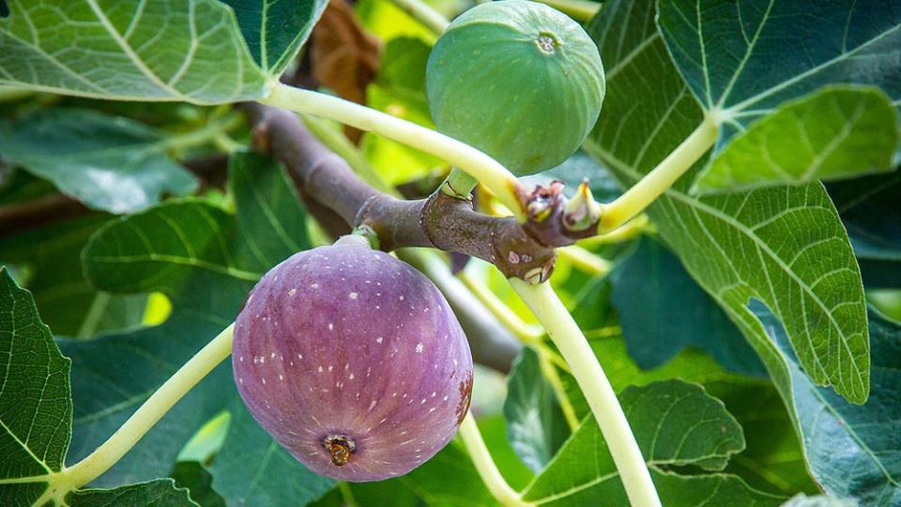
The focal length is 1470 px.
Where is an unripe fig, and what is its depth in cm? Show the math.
Location: (352, 362)
Edge pixels: (260, 280), (446, 443)
Size in the image = √((446 - 260)² + (443 - 280)²) = 247 px
Actual size ≈ 4.9 cm
Distance = focal length × actual size / size in the image = 1470 × 4.9 / 247 = 29.2 cm
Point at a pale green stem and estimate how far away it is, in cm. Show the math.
Location: (406, 137)
Edge pixels: (275, 84), (523, 190)
Size in the image = √((523 - 275)² + (190 - 84)²) = 270 px
Actual size ≈ 5.4 cm
Distance = focal length × actual size / size in the image = 1470 × 5.4 / 270 = 29.4 cm
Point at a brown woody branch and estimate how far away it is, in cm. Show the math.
Location: (419, 213)
Edge pixels: (255, 143), (554, 258)
Size in the image = √((554 - 255)² + (258 - 143)²) = 320 px
Actual size ≈ 7.0 cm
Distance = focal length × actual size / size in the image = 1470 × 7.0 / 320 = 32.2 cm
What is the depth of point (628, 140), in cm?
40.1
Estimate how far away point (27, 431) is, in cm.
33.4
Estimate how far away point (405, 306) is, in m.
0.295
